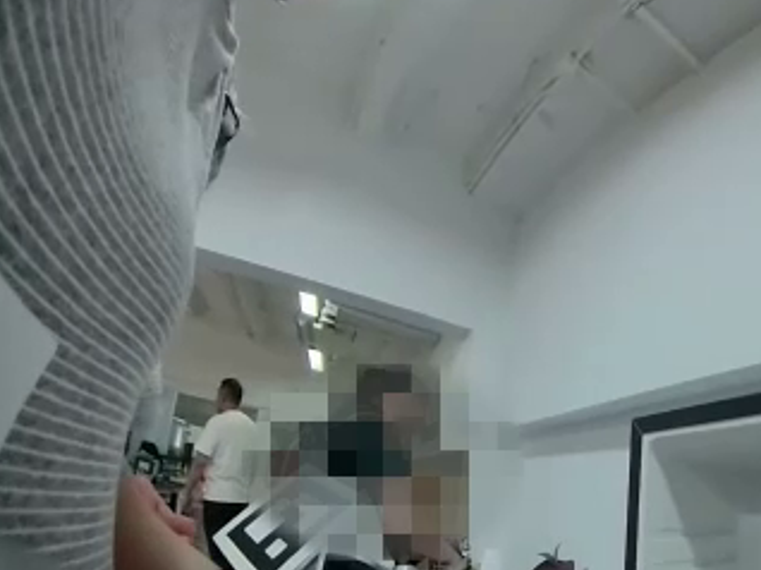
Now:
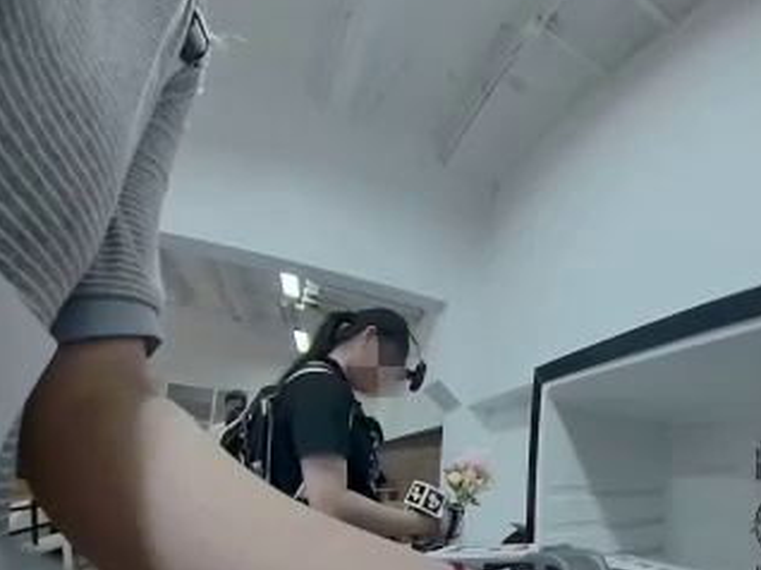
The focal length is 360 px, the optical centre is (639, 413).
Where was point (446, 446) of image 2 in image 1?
[474, 470]
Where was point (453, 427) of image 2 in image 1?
[481, 452]
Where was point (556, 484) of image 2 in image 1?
[654, 528]
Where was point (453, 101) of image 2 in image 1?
[481, 134]
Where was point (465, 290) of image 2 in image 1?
[491, 319]
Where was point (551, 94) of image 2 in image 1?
[579, 130]
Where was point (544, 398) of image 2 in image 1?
[645, 450]
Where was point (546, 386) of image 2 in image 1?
[647, 438]
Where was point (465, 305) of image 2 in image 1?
[491, 333]
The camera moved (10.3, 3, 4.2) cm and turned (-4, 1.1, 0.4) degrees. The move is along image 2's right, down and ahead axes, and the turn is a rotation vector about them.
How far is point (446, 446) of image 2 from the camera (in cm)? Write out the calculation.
Match in image 1: (474, 470)
Lens distortion: too large to triangulate
Depth ~ 224.6 cm
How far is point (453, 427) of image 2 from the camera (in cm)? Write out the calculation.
Match in image 1: (481, 452)
Lens distortion: too large to triangulate
Depth ~ 220.4 cm
